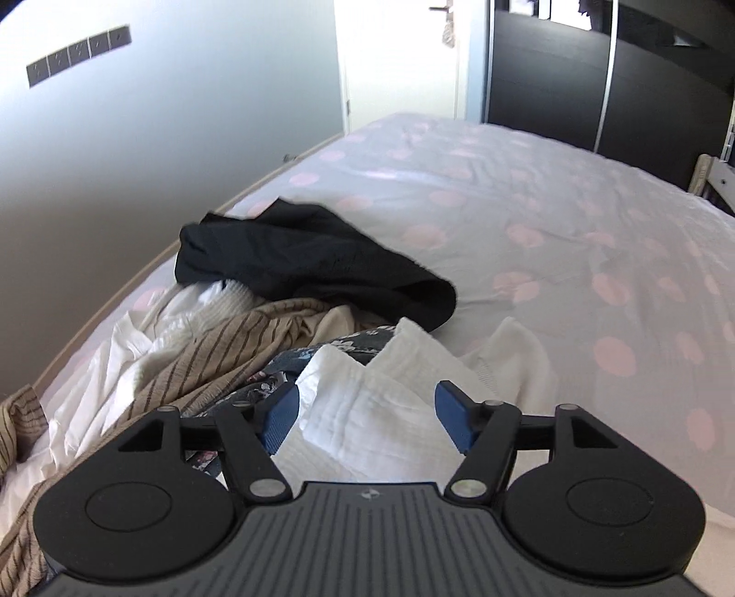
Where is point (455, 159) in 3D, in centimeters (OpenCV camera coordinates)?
(23.5, -39.5, 82.1)

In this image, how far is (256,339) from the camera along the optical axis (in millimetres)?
279

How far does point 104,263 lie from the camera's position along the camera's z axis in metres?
1.054

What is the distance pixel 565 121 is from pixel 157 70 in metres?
2.104

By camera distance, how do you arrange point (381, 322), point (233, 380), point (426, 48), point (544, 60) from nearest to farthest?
point (233, 380) → point (381, 322) → point (544, 60) → point (426, 48)

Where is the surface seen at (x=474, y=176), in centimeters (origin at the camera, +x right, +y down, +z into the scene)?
(25.6, -31.6, 74.4)

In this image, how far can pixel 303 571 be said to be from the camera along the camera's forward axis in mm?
41

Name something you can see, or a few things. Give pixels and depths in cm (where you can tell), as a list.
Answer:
- white garment (381, 394)
- spotted bedspread (528, 220): 60.6 cm
- dark wardrobe (597, 74): 127.5 cm
- black garment (312, 256): 38.3 cm

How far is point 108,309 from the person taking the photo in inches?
45.01

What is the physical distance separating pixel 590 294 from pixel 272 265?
0.464 m

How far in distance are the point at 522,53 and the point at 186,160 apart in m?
1.879

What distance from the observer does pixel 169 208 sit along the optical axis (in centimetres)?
126.1

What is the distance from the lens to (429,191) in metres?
0.693

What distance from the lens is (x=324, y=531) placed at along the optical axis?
0.164 feet

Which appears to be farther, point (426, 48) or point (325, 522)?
point (426, 48)

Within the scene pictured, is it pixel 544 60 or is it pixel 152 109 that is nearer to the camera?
pixel 152 109

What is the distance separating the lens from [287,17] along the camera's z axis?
129.4cm

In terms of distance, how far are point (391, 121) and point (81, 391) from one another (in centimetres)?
119.6
